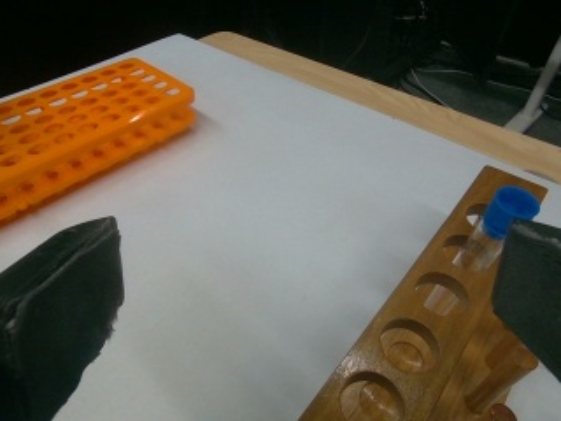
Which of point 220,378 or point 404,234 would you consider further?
point 404,234

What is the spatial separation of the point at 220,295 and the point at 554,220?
277 millimetres

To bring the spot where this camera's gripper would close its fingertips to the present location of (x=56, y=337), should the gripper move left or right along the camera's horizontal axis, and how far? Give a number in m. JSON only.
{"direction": "left", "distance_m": 0.042}

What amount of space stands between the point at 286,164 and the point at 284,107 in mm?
106

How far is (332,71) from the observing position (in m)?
0.559

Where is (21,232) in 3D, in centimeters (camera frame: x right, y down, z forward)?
(-21.6, 1.8, 30.9)

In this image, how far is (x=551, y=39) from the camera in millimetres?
1745

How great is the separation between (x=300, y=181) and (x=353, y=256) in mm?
96

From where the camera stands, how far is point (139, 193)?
1.124 ft

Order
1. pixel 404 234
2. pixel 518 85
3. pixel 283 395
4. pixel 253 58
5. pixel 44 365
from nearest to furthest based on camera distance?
pixel 44 365, pixel 283 395, pixel 404 234, pixel 253 58, pixel 518 85

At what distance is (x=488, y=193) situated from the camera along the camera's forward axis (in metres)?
0.215

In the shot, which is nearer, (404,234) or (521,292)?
(521,292)

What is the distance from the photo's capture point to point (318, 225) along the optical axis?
31.4 centimetres

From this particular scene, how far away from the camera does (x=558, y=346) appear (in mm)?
71

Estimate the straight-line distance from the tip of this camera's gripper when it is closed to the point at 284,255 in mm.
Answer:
182

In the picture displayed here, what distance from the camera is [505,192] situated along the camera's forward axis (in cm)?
15.7

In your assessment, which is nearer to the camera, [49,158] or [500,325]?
[500,325]

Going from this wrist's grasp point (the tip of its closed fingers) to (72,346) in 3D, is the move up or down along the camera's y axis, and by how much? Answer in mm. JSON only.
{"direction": "down", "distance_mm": 18}

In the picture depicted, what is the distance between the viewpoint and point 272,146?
0.393 metres

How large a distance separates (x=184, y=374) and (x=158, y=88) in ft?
0.932

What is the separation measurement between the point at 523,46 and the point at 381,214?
6.570 ft

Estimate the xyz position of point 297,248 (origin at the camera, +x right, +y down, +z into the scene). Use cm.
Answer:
(1.3, 2.9, 29.7)

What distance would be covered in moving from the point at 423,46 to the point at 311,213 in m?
1.860

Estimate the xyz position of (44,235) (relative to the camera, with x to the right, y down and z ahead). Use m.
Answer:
(-0.194, 0.021, 0.306)

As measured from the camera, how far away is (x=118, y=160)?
35.5 cm

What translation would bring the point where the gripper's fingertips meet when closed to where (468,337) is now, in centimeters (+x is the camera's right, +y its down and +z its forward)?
(7.1, 4.5, 4.3)

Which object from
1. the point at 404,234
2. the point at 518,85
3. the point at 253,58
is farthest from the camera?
the point at 518,85
